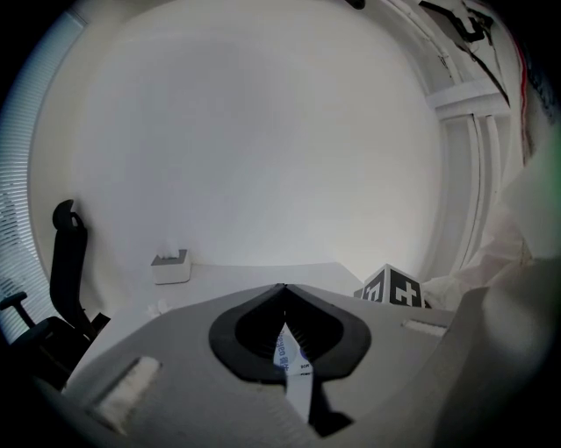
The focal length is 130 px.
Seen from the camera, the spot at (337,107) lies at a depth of 415 mm.
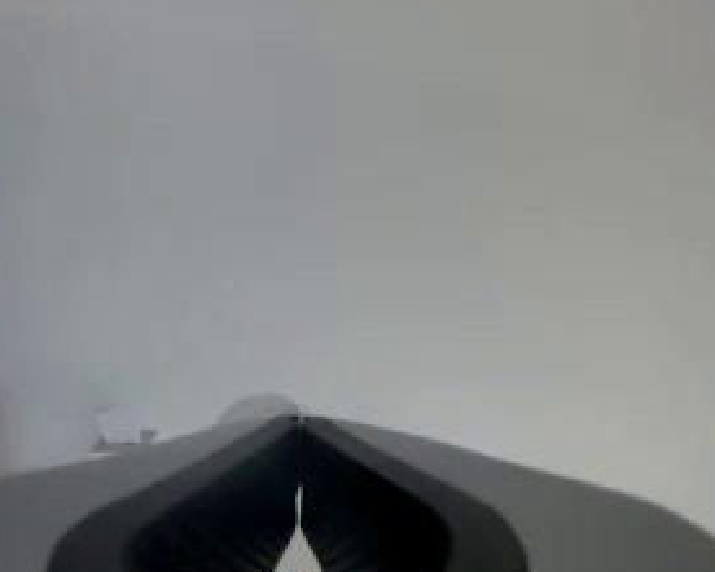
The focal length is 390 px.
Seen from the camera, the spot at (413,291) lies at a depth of 707 mm.
